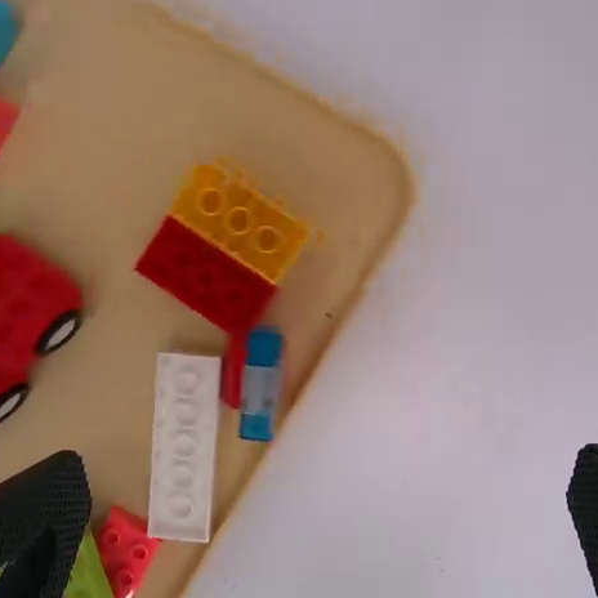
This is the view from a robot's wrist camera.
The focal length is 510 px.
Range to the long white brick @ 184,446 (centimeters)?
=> 25.6
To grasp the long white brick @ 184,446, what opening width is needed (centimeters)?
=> 3.2
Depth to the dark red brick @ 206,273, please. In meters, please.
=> 0.245
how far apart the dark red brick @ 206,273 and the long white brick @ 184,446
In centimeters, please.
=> 8.9
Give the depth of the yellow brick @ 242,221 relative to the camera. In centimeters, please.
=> 24.5
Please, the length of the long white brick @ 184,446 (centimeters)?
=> 9.7
